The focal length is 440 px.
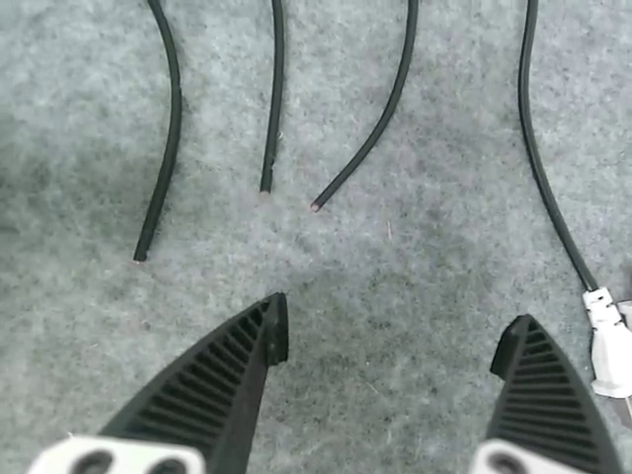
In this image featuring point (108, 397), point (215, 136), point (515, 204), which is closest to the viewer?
point (108, 397)

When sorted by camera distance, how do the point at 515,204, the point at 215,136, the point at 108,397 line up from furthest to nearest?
the point at 515,204 > the point at 215,136 > the point at 108,397

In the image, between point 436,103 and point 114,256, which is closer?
point 114,256

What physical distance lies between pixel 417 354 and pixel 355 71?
109mm

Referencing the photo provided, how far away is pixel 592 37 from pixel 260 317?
201 mm

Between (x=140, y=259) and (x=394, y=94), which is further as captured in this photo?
(x=394, y=94)

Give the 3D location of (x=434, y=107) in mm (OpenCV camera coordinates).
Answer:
(43, -52, 179)

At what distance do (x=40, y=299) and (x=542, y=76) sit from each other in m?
0.210

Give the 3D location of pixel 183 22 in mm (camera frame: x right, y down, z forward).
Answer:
(-51, -78, 162)

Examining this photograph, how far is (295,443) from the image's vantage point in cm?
14.5

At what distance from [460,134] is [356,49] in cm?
5.3

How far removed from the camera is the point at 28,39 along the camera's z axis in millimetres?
148

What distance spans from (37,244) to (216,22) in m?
0.099

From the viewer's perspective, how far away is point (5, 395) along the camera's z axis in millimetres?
130

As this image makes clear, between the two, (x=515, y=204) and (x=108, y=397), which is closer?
(x=108, y=397)

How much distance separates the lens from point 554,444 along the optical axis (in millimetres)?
79

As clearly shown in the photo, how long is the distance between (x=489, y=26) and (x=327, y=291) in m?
0.135

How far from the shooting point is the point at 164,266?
145mm

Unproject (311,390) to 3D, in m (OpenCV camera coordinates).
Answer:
(-0.005, 0.051, 0.149)

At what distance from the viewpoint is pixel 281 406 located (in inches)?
5.76

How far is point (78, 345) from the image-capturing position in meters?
0.136

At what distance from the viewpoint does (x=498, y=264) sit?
0.568 feet

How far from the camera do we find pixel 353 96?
172mm
